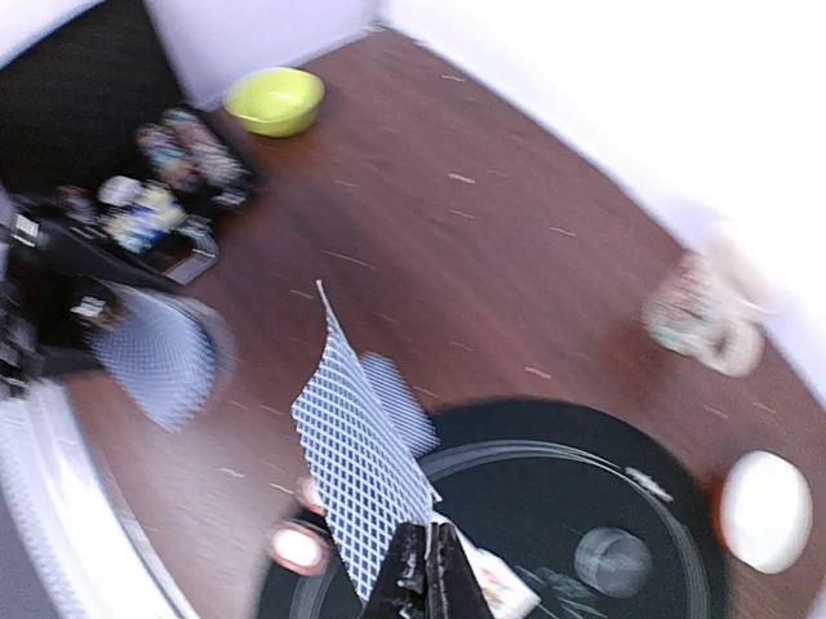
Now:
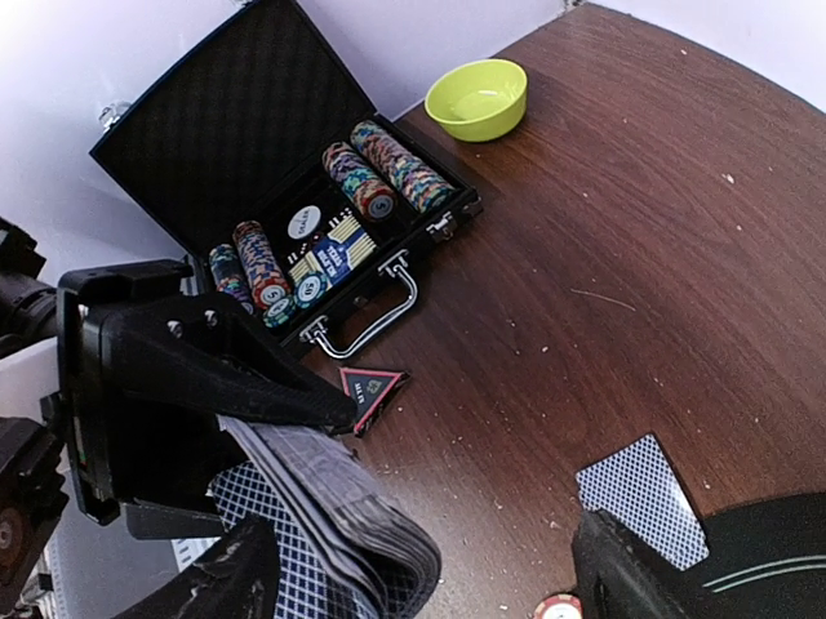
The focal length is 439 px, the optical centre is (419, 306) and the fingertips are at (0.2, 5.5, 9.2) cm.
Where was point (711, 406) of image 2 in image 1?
[431, 337]
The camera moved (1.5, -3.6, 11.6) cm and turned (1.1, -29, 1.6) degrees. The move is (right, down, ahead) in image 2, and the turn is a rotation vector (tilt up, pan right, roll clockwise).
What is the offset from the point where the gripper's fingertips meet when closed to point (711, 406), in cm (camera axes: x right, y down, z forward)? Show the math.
Same point in image 1: (431, 337)
Lens distortion: too large to triangulate
Depth by eye ≈ 25.4 cm
Right of the camera ≈ 20.4 cm
Down from the camera ≈ 7.0 cm
From the fingertips = (right, down, depth) - fingertips = (20.4, 7.0, 25.4) - (0.2, 5.5, 9.2) = (20.2, 1.5, 16.2) cm
Would the fingertips close on that exact spot? no
